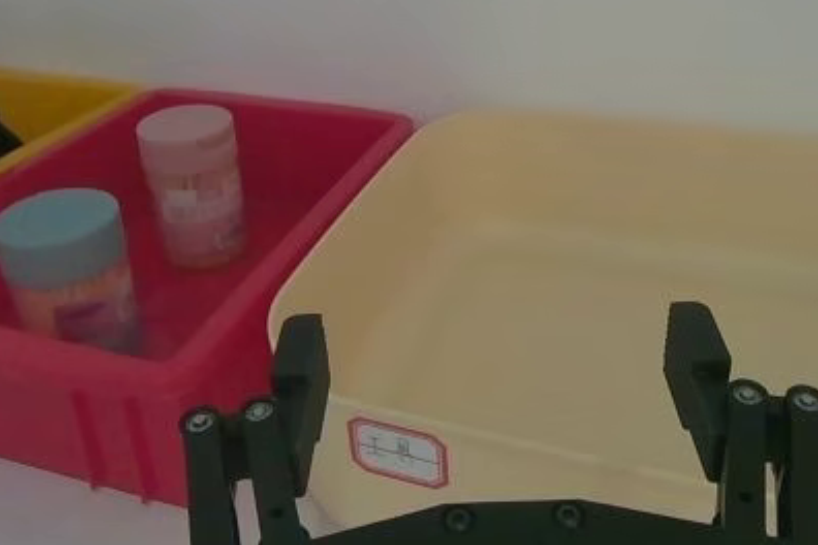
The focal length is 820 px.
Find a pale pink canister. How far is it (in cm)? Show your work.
Location: (186, 141)
Opposite edges: (181, 105), (207, 264)
Span in the image = sqrt((207 - 181)^2 + (264 - 105)^2) = 161 px
Actual span ≈ 8.7 cm
Distance from the camera = focal length * actual span / span in the image = 820 * 8.7 / 161 = 44.3 cm
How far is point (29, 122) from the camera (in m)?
0.527
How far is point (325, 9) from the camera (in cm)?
46.8
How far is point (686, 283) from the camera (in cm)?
42.9
